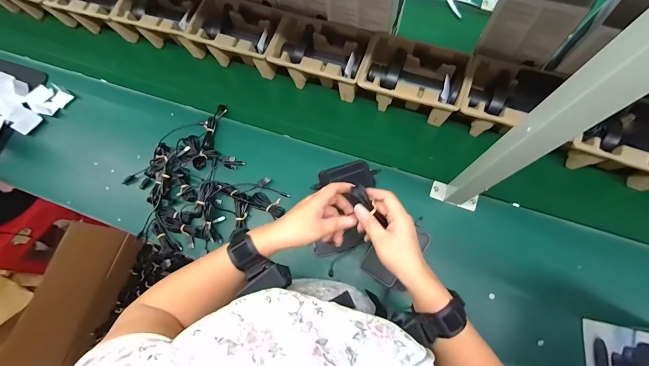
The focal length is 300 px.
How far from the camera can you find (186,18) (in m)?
0.761

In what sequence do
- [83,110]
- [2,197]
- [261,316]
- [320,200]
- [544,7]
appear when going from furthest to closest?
[2,197] > [83,110] > [544,7] > [320,200] > [261,316]

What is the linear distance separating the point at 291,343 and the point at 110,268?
100.2cm

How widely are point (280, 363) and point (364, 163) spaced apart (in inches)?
20.55

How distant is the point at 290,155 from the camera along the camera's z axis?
850 mm

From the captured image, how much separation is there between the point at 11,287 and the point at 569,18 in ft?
5.524

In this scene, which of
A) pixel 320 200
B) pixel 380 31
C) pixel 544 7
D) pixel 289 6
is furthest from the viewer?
pixel 289 6

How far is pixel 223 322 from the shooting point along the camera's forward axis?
0.251 metres

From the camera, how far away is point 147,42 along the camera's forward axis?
0.894 m

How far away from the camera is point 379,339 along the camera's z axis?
27.8 centimetres

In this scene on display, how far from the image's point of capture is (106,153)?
780 mm

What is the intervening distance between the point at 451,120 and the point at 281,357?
2.280 ft

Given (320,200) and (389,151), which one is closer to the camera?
(320,200)

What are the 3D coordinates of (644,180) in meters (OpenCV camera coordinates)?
(0.673, -0.005, 0.624)

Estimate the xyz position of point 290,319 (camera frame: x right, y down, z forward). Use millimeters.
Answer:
(-32, 126, 273)

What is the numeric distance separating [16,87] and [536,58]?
1328 mm

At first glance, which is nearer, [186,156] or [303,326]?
[303,326]

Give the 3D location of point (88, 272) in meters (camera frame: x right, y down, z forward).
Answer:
(-0.737, 0.278, 0.925)

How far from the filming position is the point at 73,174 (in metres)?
0.782

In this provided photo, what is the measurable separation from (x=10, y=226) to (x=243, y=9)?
1.089 metres

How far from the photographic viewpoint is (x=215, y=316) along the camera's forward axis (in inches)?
10.15

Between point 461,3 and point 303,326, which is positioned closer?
point 303,326

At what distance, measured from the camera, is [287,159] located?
2.787 feet
